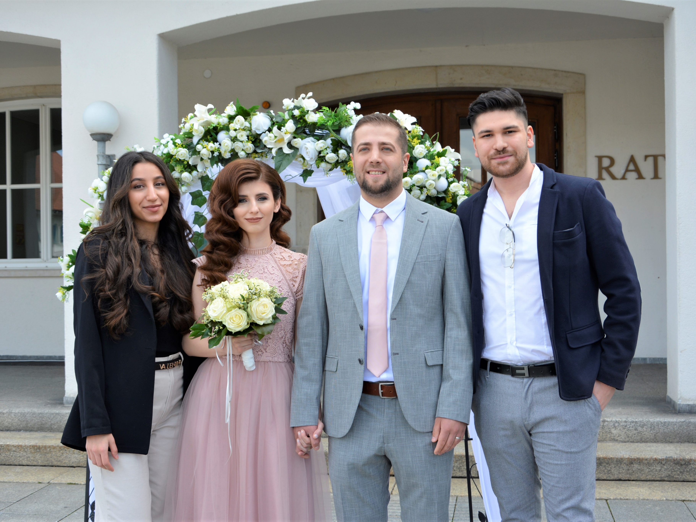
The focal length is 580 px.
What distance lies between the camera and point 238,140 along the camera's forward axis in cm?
340

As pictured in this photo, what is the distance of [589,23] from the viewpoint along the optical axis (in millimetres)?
5934

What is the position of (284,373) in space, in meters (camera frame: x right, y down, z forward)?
(-0.29, 0.51, 2.64)

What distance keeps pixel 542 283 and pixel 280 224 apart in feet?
4.23

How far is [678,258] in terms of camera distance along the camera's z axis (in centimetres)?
452

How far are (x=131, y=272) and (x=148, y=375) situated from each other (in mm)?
441

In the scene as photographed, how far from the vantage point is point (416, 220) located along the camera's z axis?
2.40 metres

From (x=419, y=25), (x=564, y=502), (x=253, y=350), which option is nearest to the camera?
(x=564, y=502)

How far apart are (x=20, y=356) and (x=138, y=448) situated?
6008 millimetres

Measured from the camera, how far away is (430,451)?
2270mm

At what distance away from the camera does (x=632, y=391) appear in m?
5.23

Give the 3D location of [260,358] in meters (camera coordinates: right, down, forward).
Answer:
(-0.40, 0.45, 2.64)

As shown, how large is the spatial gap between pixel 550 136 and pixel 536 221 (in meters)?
4.83

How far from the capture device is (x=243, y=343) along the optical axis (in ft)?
8.31

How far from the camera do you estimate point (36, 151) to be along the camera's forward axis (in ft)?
24.6

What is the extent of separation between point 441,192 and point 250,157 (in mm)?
1175

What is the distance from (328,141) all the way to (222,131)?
2.08 ft

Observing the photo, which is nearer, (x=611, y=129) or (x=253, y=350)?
(x=253, y=350)

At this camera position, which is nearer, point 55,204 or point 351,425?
point 351,425

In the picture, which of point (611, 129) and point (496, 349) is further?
point (611, 129)

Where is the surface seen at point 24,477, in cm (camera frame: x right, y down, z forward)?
(-249, 167, 448)

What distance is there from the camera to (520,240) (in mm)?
2326

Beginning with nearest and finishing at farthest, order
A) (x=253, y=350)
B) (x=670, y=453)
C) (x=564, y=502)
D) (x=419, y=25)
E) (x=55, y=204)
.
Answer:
(x=564, y=502) < (x=253, y=350) < (x=670, y=453) < (x=419, y=25) < (x=55, y=204)
